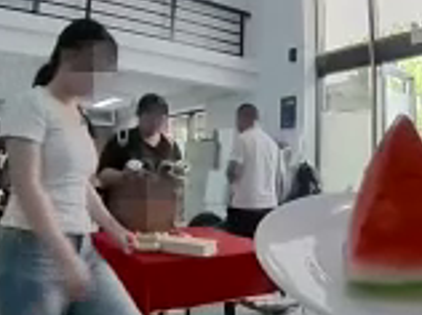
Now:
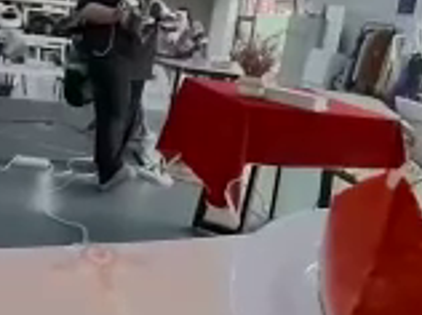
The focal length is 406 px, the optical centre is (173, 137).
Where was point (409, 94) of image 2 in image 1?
[304, 197]
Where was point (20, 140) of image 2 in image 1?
out of view
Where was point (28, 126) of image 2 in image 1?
out of view
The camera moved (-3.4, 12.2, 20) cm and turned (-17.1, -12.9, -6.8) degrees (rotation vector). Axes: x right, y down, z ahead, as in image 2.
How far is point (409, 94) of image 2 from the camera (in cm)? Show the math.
In image 1: (304, 197)
Lens distortion: too large to triangulate
Estimated depth ≈ 394.7 cm
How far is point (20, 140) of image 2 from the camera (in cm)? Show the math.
In image 1: out of view, so can't triangulate
Estimated depth ≈ 282.1 cm
